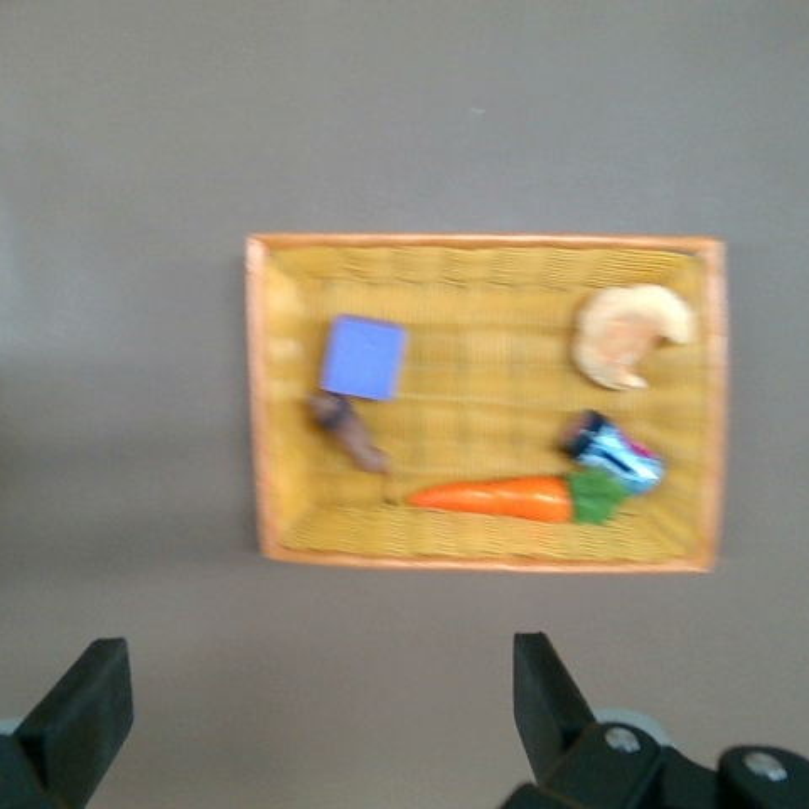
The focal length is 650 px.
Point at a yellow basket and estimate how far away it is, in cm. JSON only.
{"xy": [489, 391], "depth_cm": 57.4}
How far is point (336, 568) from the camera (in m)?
0.606
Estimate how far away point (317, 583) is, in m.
0.610
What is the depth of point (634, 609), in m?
0.597
